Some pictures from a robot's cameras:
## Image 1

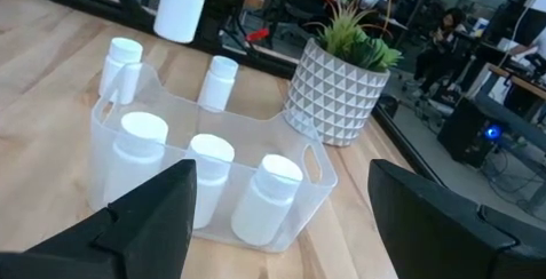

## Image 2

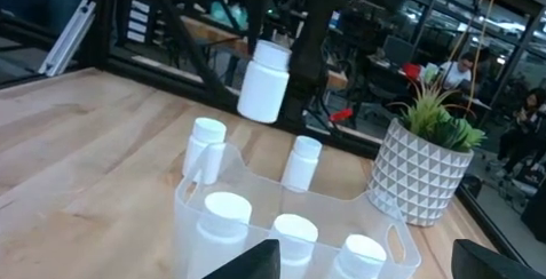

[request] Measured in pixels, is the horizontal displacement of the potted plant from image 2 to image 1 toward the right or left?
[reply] Left.
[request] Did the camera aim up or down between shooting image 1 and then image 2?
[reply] Up.
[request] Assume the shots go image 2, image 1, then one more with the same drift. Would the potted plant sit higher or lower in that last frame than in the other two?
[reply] Higher.
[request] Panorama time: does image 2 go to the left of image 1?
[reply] Yes.
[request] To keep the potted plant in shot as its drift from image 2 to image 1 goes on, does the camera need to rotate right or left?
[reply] Left.
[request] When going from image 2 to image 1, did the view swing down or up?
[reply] Down.
